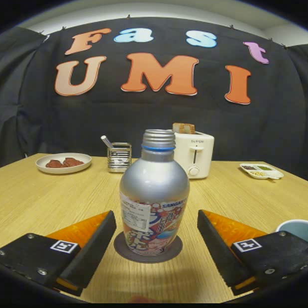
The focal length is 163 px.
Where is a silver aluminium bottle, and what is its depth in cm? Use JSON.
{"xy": [154, 191], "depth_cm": 13.3}
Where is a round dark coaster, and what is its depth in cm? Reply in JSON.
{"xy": [149, 258], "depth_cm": 16.8}
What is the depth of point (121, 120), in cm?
74.3
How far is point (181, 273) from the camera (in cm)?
14.5
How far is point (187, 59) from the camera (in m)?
0.62
